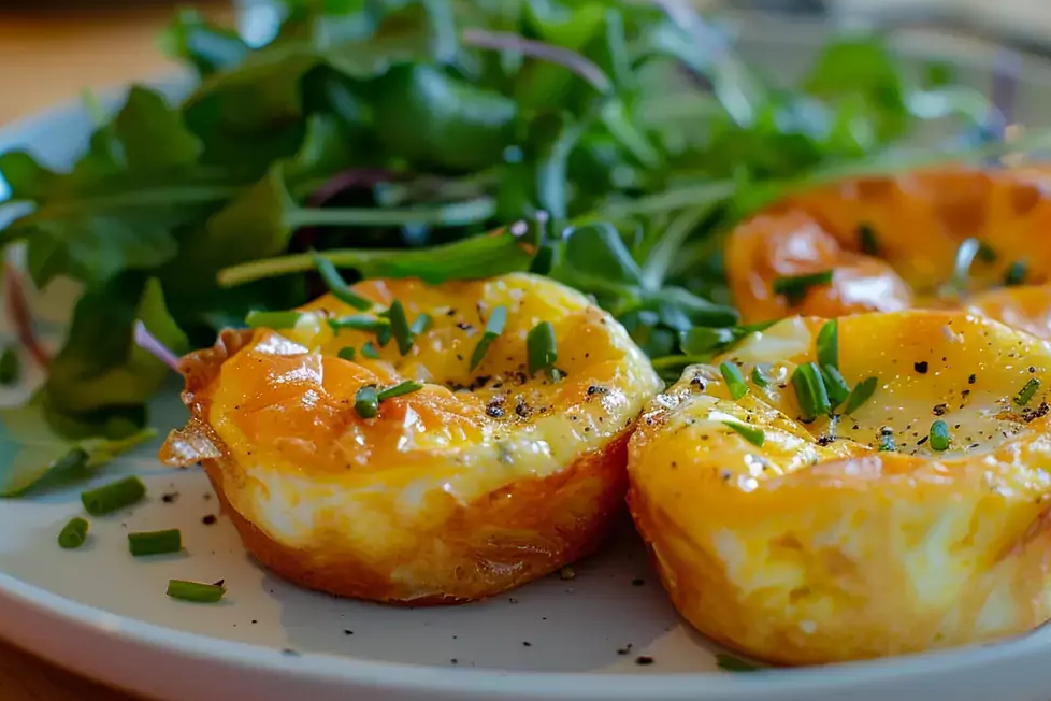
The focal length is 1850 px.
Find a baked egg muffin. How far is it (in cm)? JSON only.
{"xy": [417, 433], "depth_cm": 25.1}
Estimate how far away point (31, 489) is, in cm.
28.7
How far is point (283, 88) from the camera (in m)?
0.35
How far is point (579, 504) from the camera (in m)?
0.26
